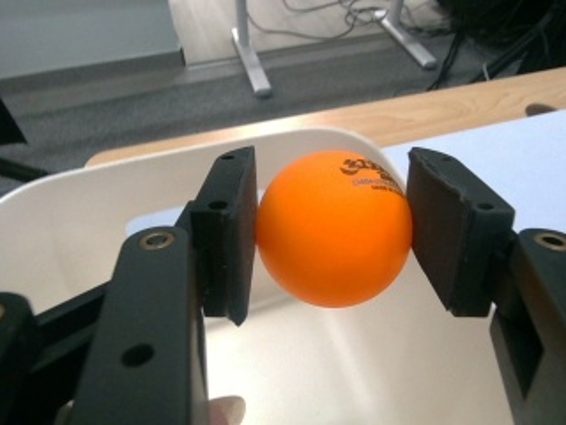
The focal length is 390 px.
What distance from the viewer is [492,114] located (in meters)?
0.477

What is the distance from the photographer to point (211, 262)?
84 millimetres

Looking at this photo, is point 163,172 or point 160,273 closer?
point 160,273

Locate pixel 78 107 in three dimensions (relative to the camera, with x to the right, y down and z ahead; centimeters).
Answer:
(-80.6, -41.7, 156.9)

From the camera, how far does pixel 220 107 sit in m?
1.578

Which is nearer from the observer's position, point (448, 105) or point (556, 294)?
point (556, 294)

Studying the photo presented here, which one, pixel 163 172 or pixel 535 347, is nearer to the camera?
pixel 535 347

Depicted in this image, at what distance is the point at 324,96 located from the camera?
164.1 centimetres

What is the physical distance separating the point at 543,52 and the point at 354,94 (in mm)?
734

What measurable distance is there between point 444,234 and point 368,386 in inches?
7.63

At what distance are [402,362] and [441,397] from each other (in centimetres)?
3.4

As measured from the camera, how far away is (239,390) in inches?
9.85

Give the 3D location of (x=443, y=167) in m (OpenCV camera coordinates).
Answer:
(0.041, -0.012, 0.095)

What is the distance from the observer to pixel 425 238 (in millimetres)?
98

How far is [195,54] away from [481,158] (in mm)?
1709

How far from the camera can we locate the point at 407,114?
47.6cm

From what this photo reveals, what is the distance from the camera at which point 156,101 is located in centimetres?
159.2

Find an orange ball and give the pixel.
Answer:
[335,229]
